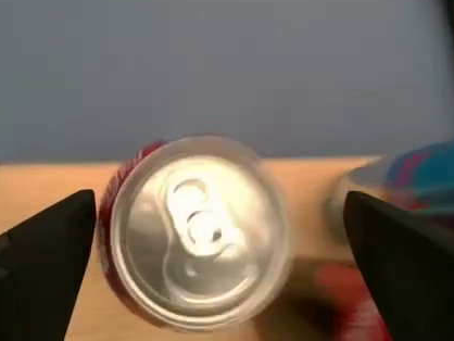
<question>If every pixel's x is replaced by the image width minus x, which side of the red can at pixel x=198, y=235 does the blue-and-red can at pixel x=448, y=177 land on, left or right?
[A] right
[B] left</question>
<answer>B</answer>
<question>Suppose the blue-and-red can at pixel x=448, y=177 was accidentally set down in the red can at pixel x=198, y=235's spot. To return it, should it go right or left in this view?
[A] left
[B] right</question>
<answer>B</answer>
<question>A caption banner slides in from one edge of the photo. From which edge, bottom or top, must it come to cover the red can at pixel x=198, y=235 before the blue-and-red can at pixel x=448, y=177?
[A] top
[B] bottom</question>
<answer>B</answer>
